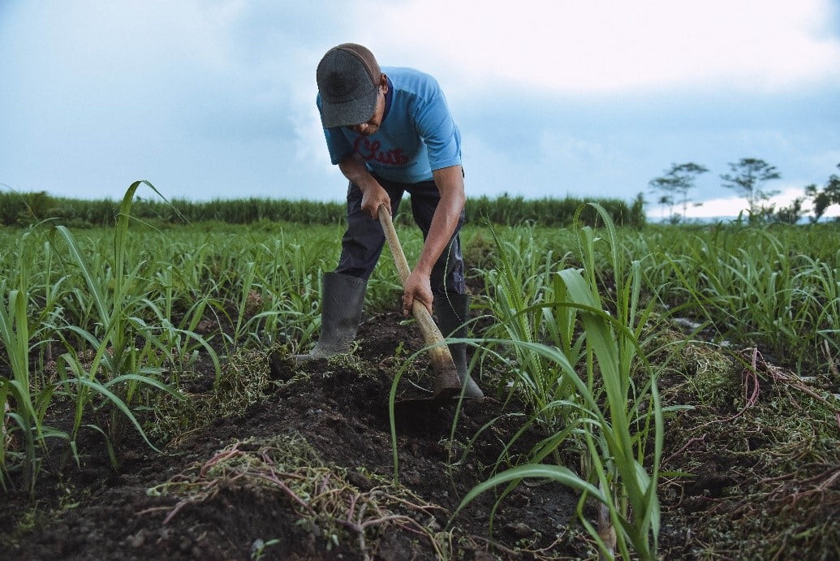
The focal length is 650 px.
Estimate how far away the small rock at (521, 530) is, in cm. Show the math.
Edges: (506, 523), (532, 536)
Real span ≈ 6.4 cm
Span in pixels = √((532 - 506)² + (536 - 523)²) = 29 px
Depth = focal length · real span / span in pixels = 650 · 6.4 / 29 = 143.4 cm
